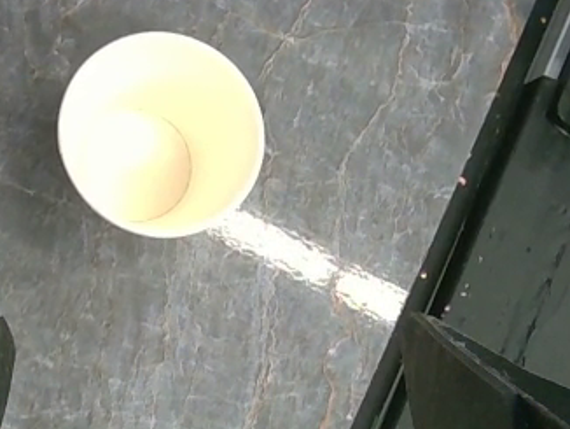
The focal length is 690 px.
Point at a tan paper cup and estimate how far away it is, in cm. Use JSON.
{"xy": [161, 128], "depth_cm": 38.1}
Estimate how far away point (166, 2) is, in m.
0.39
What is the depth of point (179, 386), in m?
0.38
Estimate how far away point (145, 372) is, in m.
0.38
